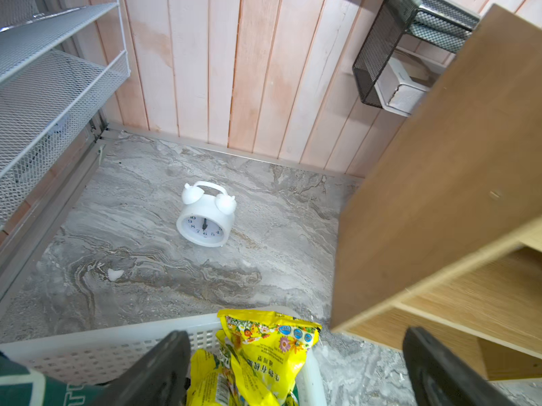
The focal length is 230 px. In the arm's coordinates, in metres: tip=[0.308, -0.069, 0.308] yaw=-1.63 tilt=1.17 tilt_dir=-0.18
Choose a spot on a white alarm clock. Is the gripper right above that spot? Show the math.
White alarm clock: pixel (206, 219)
Spot straight below the gripper: (249, 373)
Gap right in the image ≈ -0.087 m
Gap up in the image ≈ 0.200 m
Image right, in the arm's axes = (cos(yaw), sin(yaw)) = (cos(-1.63), sin(-1.63)) = (-0.059, -0.998)
Image up, in the arm's axes = (-sin(yaw), cos(yaw)) = (0.998, -0.059)
Move = gap right × image right + gap up × image up = -0.087 × (-0.059, -0.998) + 0.200 × (0.998, -0.059) = (0.205, 0.075) m
Goal = tip + move = (0.308, -0.069) + (0.205, 0.075) = (0.513, 0.006) m
Length of the move = √(0.205² + 0.075²) = 0.218 m
Lined up (within 0.02 m)? 0.218 ≥ 0.02, so no
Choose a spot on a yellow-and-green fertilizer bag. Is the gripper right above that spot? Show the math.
Yellow-and-green fertilizer bag: pixel (272, 339)
Spot straight below the gripper: (249, 373)
Gap right in the image ≈ 0.025 m
Gap up in the image ≈ 0.034 m
Image right, in the arm's axes = (cos(yaw), sin(yaw)) = (cos(-1.63), sin(-1.63)) = (-0.059, -0.998)
Image up, in the arm's axes = (-sin(yaw), cos(yaw)) = (0.998, -0.059)
Move = gap right × image right + gap up × image up = 0.025 × (-0.059, -0.998) + 0.034 × (0.998, -0.059) = (0.032, -0.027) m
Goal = tip + move = (0.308, -0.069) + (0.032, -0.027) = (0.340, -0.096) m
Length of the move = √(0.032² + (-0.027)²) = 0.042 m
Lined up (within 0.02 m)? 0.042 ≥ 0.02, so no
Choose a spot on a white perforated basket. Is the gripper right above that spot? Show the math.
White perforated basket: pixel (89, 357)
Spot straight below the gripper: (249, 373)
Gap right in the image ≈ -0.157 m
Gap up in the image ≈ 0.014 m
Image right, in the arm's axes = (cos(yaw), sin(yaw)) = (cos(-1.63), sin(-1.63)) = (-0.059, -0.998)
Image up, in the arm's axes = (-sin(yaw), cos(yaw)) = (0.998, -0.059)
Move = gap right × image right + gap up × image up = -0.157 × (-0.059, -0.998) + 0.014 × (0.998, -0.059) = (0.023, 0.156) m
Goal = tip + move = (0.308, -0.069) + (0.023, 0.156) = (0.331, 0.087) m
Length of the move = √(0.023² + 0.156²) = 0.158 m
Lined up (within 0.02 m)? 0.158 ≥ 0.02, so no
